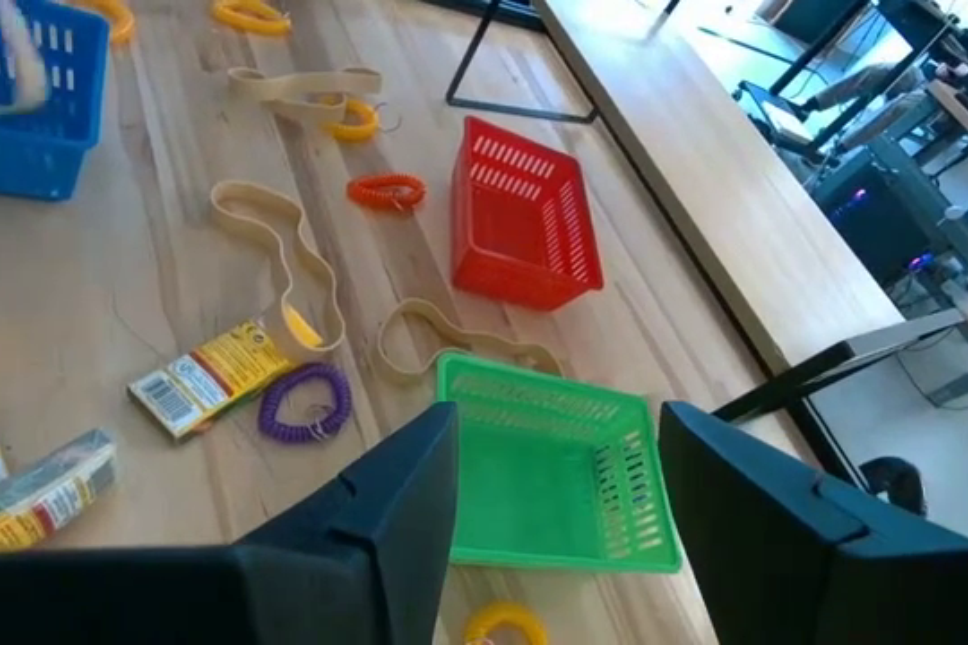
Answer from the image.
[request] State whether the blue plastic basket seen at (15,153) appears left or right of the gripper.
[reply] left
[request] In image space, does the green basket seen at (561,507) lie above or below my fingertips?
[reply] below
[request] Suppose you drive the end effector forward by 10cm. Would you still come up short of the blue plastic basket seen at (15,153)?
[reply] yes
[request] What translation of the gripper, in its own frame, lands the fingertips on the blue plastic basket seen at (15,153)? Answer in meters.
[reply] 0.263m to the left, 0.033m up and 0.203m forward
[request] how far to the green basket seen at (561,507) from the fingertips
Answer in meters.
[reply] 0.291m
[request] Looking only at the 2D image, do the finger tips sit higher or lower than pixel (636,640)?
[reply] higher
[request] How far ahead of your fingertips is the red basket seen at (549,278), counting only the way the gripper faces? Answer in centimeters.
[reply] 31.7cm
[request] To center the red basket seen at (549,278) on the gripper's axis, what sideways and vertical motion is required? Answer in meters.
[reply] 0.013m to the right and 0.066m down
